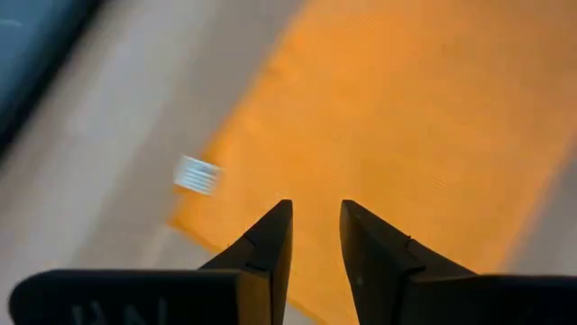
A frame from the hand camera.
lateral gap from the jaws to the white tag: Left: 79 millimetres.
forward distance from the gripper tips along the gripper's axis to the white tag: 98 millimetres.
